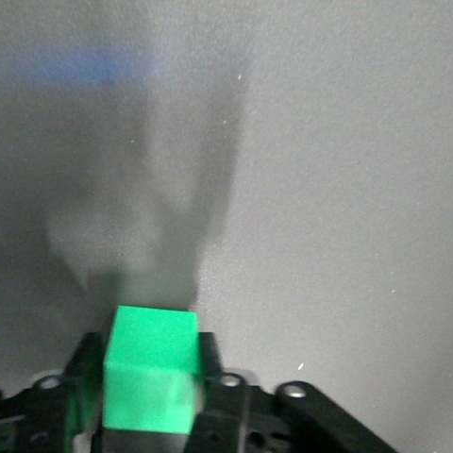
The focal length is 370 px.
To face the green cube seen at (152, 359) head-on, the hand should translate 0.3 centimetres to the right and 1.8 centimetres up.
